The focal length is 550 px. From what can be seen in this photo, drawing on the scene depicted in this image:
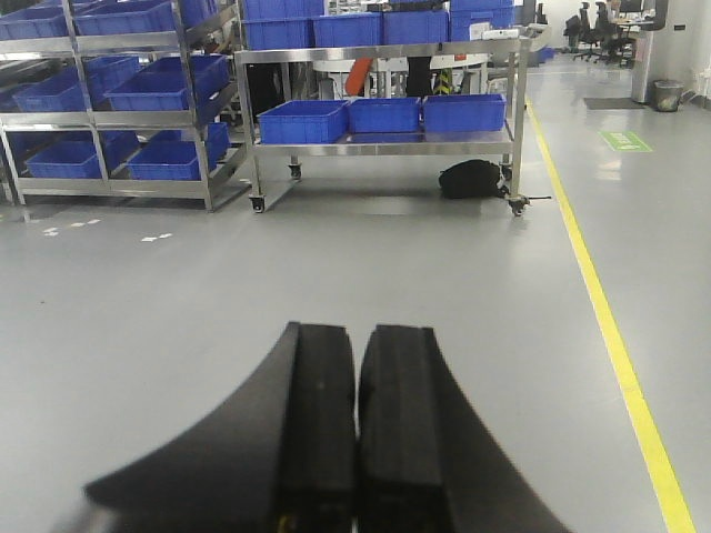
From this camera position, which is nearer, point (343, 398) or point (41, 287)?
point (343, 398)

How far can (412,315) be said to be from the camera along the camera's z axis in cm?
189.3

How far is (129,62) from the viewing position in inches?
140.87

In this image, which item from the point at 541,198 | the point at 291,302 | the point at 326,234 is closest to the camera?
the point at 291,302

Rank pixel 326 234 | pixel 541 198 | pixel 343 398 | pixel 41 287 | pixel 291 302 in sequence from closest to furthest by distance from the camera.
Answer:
pixel 343 398, pixel 291 302, pixel 41 287, pixel 326 234, pixel 541 198

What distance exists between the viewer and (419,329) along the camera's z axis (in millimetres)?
106

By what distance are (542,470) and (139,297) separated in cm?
155.9

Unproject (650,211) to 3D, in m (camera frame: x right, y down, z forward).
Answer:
(1.492, -0.147, 2.698)

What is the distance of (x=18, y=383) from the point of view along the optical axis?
166.6cm

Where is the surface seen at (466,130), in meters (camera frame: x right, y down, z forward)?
(0.653, -0.598, 2.949)

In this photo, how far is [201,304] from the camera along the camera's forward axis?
205.3 cm

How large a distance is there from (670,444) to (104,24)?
2.961 m

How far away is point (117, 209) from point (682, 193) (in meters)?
3.091

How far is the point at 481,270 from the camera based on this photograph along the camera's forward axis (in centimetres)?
219.7

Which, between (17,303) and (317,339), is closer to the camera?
(317,339)

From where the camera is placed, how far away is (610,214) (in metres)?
2.692

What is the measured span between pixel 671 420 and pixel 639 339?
37.3 centimetres

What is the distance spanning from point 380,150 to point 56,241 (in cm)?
167.8

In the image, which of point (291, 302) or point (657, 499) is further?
point (291, 302)

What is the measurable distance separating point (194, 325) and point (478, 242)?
1.272 m

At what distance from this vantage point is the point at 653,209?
8.952 feet

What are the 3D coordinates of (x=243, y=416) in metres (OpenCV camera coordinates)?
(-0.015, 0.026, 0.081)

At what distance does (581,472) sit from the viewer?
124.2cm
